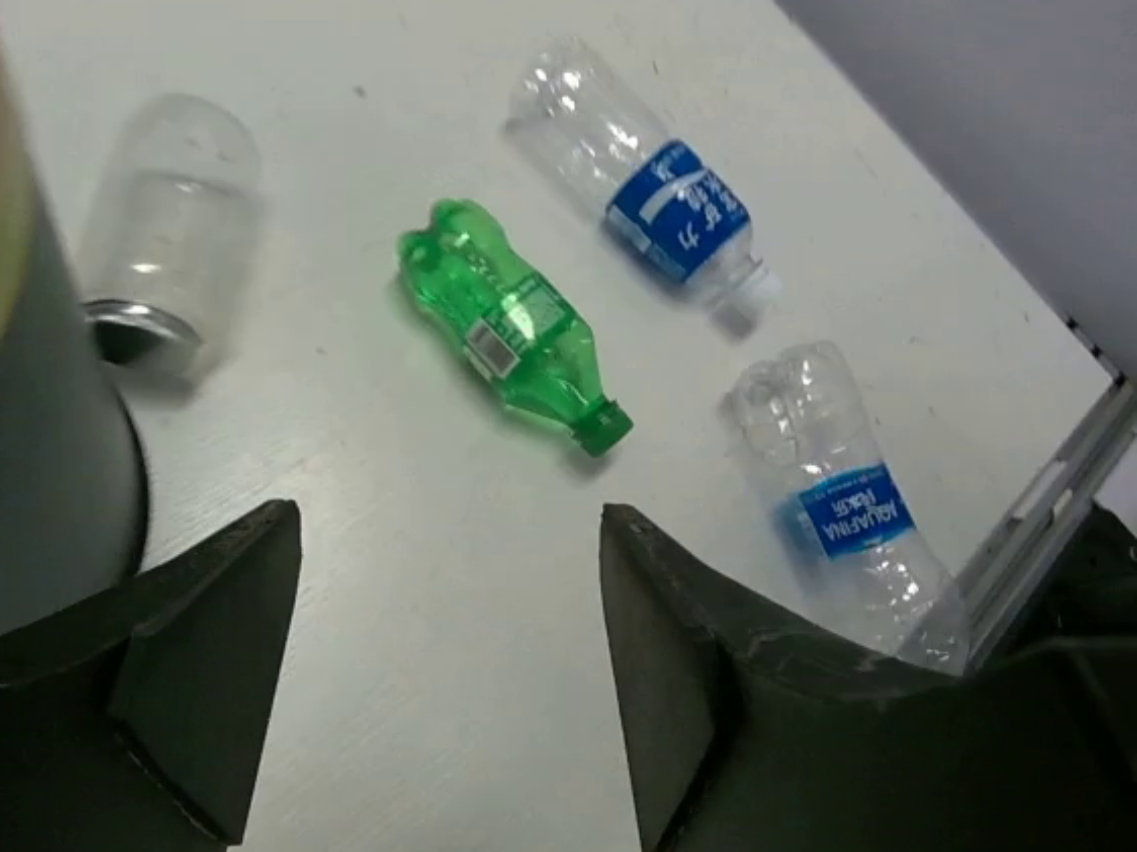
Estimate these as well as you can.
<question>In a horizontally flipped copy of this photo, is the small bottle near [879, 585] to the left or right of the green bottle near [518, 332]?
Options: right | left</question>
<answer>left</answer>
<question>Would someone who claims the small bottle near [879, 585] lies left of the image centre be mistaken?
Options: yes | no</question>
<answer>yes</answer>
